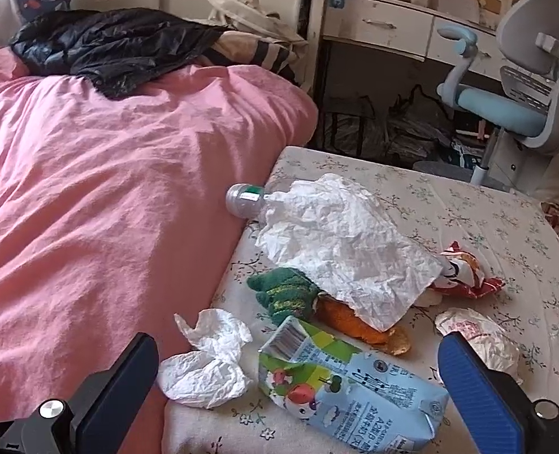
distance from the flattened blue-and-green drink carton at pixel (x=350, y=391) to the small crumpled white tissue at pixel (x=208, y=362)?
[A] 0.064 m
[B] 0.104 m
B
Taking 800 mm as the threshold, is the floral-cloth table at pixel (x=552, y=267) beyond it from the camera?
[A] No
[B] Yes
A
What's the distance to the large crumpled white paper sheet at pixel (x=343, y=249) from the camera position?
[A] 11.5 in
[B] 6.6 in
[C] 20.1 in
A
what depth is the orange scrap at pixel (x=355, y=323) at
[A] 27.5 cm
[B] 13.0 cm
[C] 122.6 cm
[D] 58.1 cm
A
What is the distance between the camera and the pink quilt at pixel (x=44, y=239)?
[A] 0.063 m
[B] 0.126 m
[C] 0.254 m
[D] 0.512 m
C
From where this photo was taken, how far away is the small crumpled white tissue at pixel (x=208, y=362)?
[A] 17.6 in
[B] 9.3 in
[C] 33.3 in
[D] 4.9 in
B
